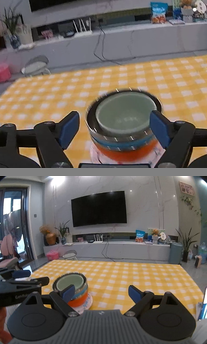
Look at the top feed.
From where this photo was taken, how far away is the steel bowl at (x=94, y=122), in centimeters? 26.9 cm
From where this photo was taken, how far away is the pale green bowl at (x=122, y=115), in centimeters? 29.1 cm
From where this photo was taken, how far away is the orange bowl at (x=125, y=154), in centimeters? 24.7 cm
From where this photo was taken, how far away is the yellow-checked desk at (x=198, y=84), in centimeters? 49.7 cm
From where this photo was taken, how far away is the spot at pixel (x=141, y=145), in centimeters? 24.3 cm
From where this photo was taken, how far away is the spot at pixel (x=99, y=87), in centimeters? 59.9 cm
